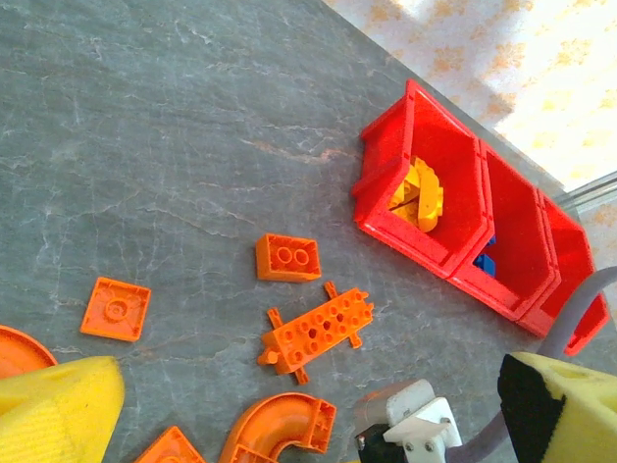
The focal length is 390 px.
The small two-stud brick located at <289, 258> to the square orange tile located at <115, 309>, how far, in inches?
5 in
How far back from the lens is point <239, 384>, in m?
0.26 m
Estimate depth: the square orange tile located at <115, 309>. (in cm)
23 cm
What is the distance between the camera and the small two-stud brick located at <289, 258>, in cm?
30 cm
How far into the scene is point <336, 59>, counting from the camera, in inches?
20 in
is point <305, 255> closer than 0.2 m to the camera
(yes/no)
no
